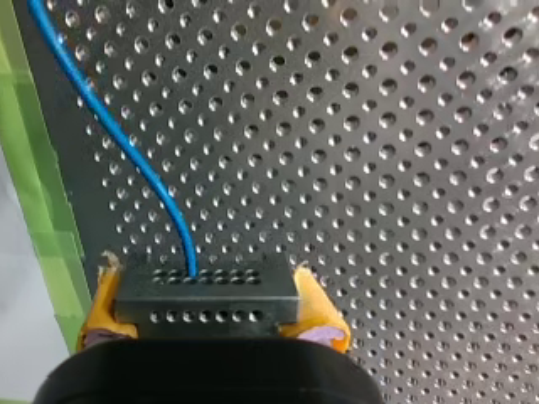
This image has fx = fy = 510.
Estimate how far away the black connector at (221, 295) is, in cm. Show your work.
True span: about 4.0 cm
Edge pixels: (116, 297), (297, 295)
Span in pixels = sqrt((297 - 116)^2 + (297 - 295)^2) = 181 px
Distance = focal length * true span / span in pixels = 510 * 4.0 / 181 = 11.3 cm
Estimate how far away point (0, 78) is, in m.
0.342
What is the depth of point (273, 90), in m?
0.304
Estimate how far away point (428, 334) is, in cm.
37.9
